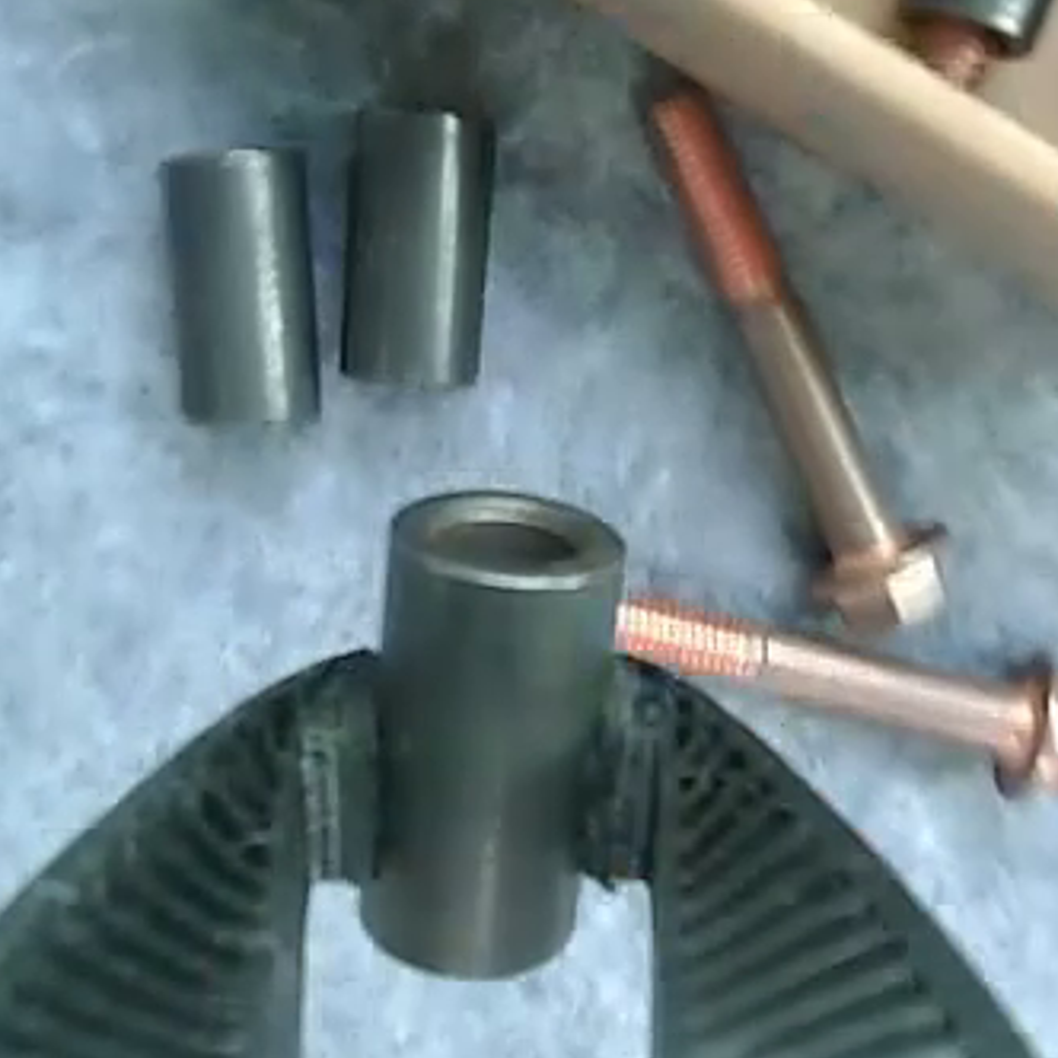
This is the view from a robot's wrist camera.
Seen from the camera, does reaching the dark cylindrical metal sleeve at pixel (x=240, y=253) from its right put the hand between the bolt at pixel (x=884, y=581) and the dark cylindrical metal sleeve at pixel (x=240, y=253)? yes
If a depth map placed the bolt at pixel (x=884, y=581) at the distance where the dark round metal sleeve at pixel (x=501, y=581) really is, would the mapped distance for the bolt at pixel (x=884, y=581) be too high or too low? too low
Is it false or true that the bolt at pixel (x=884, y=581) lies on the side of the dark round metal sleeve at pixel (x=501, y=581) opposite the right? false
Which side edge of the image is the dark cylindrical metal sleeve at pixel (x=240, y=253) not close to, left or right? right
